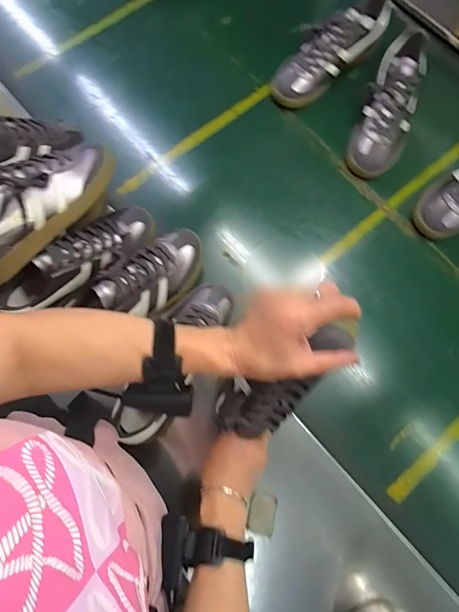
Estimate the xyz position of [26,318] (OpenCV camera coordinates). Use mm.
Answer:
(-171, 10, 301)

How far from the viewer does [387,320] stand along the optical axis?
2.283 ft

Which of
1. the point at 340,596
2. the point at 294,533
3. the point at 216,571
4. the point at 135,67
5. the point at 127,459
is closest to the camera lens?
the point at 216,571

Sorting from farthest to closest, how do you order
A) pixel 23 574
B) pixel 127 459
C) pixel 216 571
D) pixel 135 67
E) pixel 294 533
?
pixel 135 67 > pixel 294 533 > pixel 127 459 > pixel 216 571 > pixel 23 574

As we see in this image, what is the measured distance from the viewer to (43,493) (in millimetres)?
220

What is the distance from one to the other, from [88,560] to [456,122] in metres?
1.037

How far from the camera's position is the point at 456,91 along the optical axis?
80.4 centimetres

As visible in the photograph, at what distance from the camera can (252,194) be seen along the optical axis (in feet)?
2.423

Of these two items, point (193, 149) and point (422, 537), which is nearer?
point (422, 537)

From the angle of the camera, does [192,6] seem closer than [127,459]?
No

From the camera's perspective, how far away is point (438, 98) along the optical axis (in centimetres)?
82.7

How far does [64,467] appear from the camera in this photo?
0.800 feet

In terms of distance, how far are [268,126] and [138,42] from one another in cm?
36.7

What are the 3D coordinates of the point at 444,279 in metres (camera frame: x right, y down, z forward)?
(0.392, -0.048, 0.654)

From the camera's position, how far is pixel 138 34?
2.615ft

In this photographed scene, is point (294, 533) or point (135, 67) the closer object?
point (294, 533)

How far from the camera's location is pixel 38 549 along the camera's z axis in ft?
0.680

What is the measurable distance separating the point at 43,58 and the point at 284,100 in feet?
1.752

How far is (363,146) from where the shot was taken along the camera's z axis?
26.22 inches

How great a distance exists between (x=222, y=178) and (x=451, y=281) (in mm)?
474

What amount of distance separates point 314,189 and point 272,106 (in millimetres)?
189

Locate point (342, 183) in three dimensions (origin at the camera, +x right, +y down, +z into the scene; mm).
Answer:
(225, -244, 715)

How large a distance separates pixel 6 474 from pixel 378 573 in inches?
23.15
